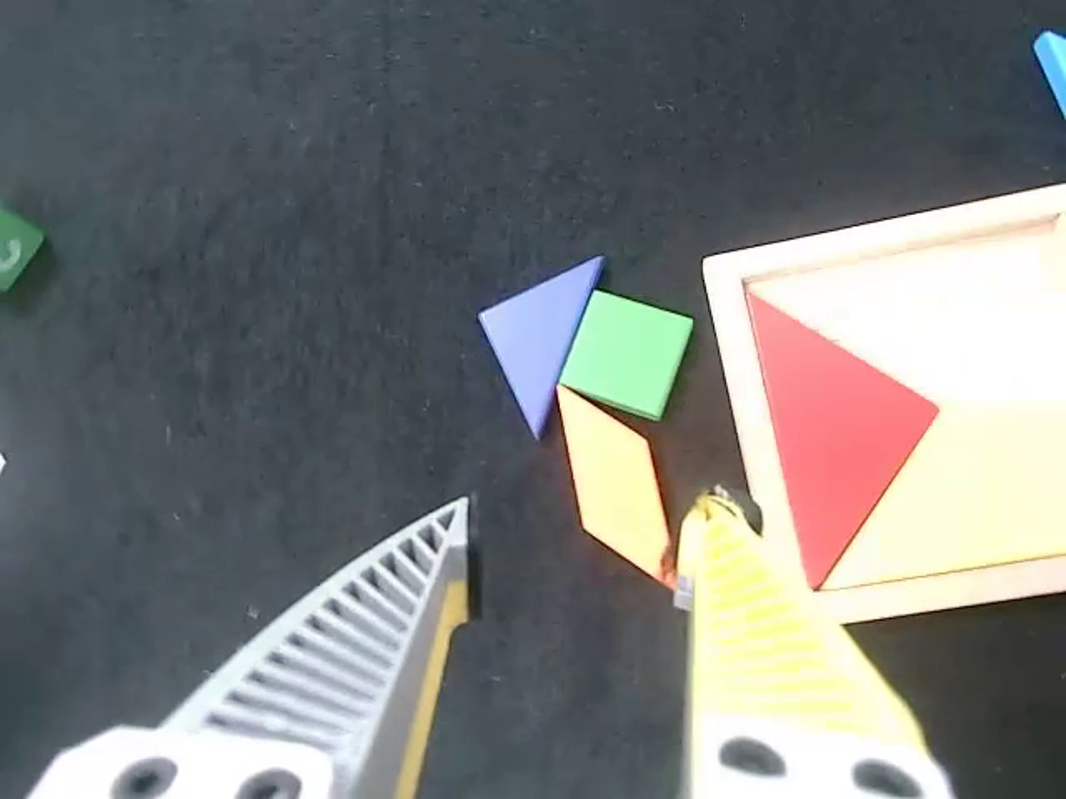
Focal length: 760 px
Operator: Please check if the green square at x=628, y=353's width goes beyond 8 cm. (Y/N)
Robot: N
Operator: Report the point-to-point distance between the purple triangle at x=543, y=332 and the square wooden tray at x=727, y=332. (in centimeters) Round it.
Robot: Estimated: 6 cm.
